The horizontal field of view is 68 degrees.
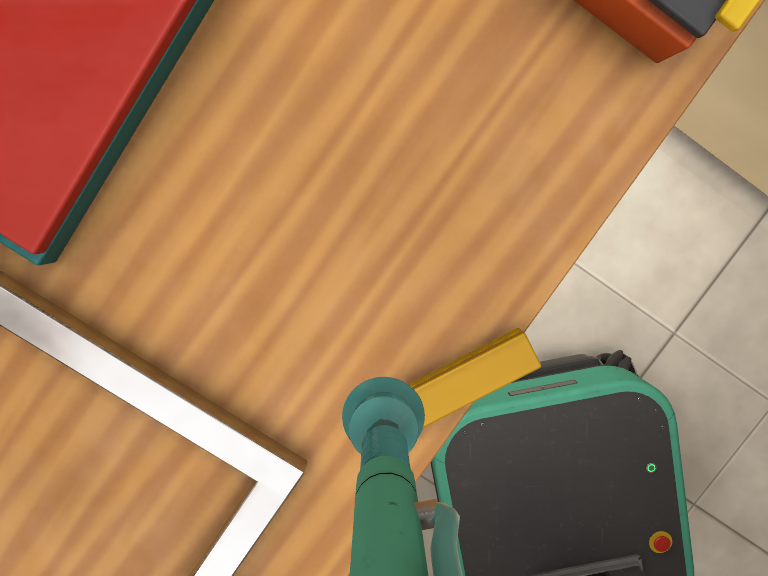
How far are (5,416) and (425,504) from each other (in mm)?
375

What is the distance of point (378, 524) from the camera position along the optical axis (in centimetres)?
13.4

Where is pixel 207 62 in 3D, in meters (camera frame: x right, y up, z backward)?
(-0.115, 0.147, -0.368)

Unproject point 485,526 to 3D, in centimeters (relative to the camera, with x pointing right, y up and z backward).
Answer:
(20.6, -48.3, -114.7)

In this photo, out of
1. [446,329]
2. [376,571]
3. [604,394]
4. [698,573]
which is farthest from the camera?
[698,573]

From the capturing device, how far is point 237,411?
40.3 cm

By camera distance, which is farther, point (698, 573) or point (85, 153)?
point (698, 573)

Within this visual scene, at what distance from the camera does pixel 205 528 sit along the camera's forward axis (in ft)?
1.36

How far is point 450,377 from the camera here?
0.39m

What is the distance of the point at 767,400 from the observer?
139.9 cm

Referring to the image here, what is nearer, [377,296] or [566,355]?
[377,296]

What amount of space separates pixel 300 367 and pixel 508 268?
16.1 centimetres

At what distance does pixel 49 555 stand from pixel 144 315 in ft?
0.64

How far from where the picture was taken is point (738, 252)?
1.34 m

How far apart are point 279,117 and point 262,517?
27.5 cm

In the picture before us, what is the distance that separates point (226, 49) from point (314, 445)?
0.907ft

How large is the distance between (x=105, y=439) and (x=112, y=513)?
0.06 meters

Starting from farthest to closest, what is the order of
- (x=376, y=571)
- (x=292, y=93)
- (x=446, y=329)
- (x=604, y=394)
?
(x=604, y=394) → (x=446, y=329) → (x=292, y=93) → (x=376, y=571)

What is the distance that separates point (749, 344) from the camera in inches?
54.21

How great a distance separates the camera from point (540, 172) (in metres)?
0.38

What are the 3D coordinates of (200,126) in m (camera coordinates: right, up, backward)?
(-0.121, 0.107, -0.374)

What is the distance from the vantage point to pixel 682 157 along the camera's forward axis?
1306mm

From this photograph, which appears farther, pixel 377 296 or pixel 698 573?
pixel 698 573
